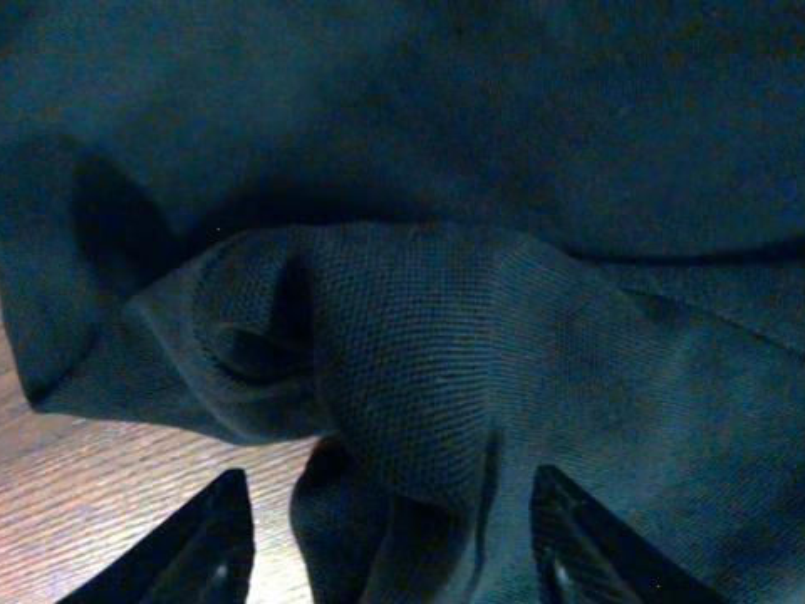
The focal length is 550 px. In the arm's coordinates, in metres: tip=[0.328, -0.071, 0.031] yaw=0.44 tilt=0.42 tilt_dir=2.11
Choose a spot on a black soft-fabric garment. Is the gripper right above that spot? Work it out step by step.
Black soft-fabric garment: pixel (675, 275)
Where the gripper would land: (399, 433)
Gap right in the image ≈ 0.064 m
Gap up in the image ≈ 0.040 m
Image right, in the arm's axes = (cos(yaw), sin(yaw)) = (cos(0.44), sin(0.44)) = (0.905, 0.426)
Image up, in the arm's axes = (-sin(yaw), cos(yaw)) = (-0.426, 0.905)
Move = gap right × image right + gap up × image up = 0.064 × (0.905, 0.426) + 0.040 × (-0.426, 0.905) = (0.041, 0.063) m
Goal = tip + move = (0.328, -0.071) + (0.041, 0.063) = (0.369, -0.008) m
Distance to move = √(0.041² + 0.063²) = 0.075 m
Lined up (within 0.02 m)? 0.075 ≥ 0.02, so no
